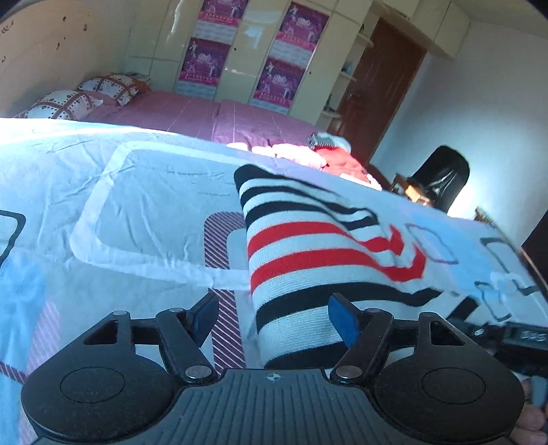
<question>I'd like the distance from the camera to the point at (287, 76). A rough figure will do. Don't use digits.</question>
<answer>two hundred nine centimetres</answer>
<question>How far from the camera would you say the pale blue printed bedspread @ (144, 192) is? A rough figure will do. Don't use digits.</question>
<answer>twenty-eight centimetres</answer>
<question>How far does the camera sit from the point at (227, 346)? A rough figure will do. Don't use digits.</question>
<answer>eighteen centimetres</answer>
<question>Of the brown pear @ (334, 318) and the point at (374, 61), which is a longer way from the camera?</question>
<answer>not in the image</answer>
